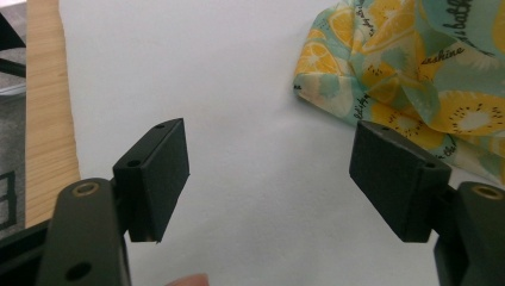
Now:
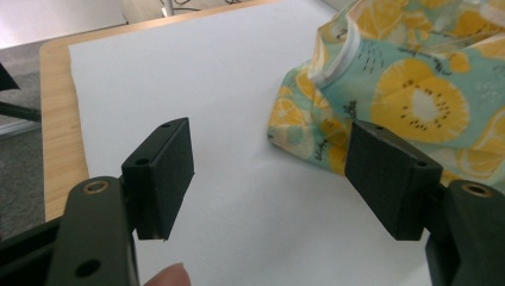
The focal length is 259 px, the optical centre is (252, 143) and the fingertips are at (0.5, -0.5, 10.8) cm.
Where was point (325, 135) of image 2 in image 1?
[366, 89]
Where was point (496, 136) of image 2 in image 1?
out of view
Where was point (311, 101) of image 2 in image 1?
[348, 48]
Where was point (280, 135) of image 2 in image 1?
[310, 85]
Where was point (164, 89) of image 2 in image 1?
[169, 32]
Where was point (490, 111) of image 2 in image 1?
out of view
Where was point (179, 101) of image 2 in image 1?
[185, 46]
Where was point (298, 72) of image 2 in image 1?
[332, 13]
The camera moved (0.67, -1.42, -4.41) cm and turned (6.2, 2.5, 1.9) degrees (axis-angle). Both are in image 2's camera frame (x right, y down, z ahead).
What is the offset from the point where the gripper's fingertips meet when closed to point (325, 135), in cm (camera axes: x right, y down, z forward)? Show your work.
In image 1: (366, 89)
Lens distortion: small
With the camera's turn undone = (366, 89) rotated by (-6.2, -2.5, -1.9) degrees = (350, 115)
Shift in x = 350 - 325 = 25 px
Pixels from centre = 350 - 252 = 98 px
Depth = (focal length · move right - pixels from centre · move ahead) / shift = (259 · 0.67 - 98 · (-4.41)) / 25 = (173.53 - (-432.18)) / 25 = 605.71 / 25 = 24.2 cm
Right of the camera = (x - centre x) · depth / focal length = (325 - 252) · 24.2 / 259 = 6.8 cm
Down from the camera = (y - centre y) · depth / focal length = (135 - 143) · 24.2 / 259 = -0.7 cm
Offset = (right, down, depth) - fingertips = (6.8, -0.7, 24.2) - (0.5, -0.5, 10.8) = (6.3, -0.2, 13.4) cm
Between the fingers? no
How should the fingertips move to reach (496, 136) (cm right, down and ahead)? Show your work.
In image 1: out of view, so can't triangulate
Depth ≈ 14.4 cm
Right of the camera = (x - centre x) · depth / focal length = (496 - 252) · 14.4 / 259 = 13.6 cm
Down from the camera = (y - centre y) · depth / focal length = (136 - 143) · 14.4 / 259 = -0.4 cm
Offset = (right, down, depth) - fingertips = (13.6, -0.4, 14.4) - (0.5, -0.5, 10.8) = (13.1, 0.1, 3.6) cm
Between the fingers? no
